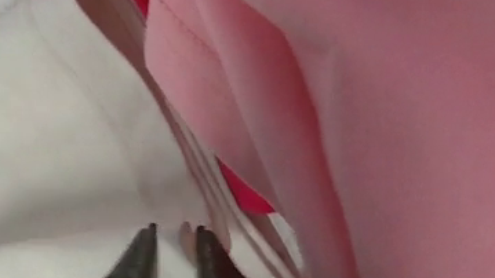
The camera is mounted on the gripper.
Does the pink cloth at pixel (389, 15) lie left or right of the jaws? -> Right.
